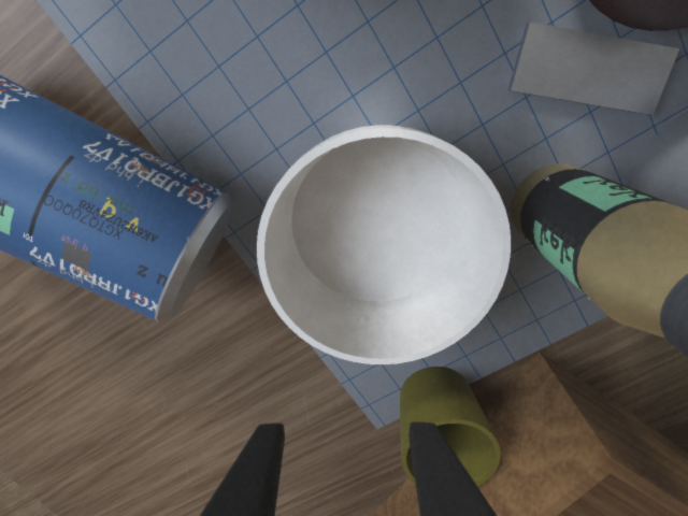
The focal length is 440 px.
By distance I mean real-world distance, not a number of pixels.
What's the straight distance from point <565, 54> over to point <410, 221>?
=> 10.1 centimeters.
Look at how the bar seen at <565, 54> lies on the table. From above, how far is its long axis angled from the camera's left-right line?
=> 9°.
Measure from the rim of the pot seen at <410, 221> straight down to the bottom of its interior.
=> 4.7 centimeters.
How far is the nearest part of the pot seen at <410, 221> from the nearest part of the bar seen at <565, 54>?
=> 3.9 centimeters.
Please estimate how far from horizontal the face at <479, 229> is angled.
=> 82°.
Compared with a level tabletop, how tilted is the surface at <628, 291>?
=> 72°.
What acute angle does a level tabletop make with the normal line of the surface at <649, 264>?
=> 18°.
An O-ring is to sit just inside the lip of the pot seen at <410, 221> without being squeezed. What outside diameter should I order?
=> 9.9 centimeters.
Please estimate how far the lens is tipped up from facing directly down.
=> 22°.
